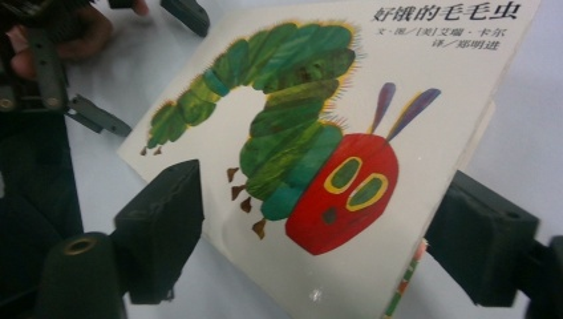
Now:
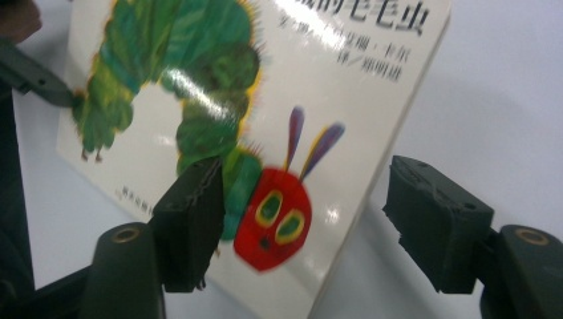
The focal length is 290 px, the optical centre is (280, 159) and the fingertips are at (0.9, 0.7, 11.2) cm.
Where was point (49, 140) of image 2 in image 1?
[109, 148]
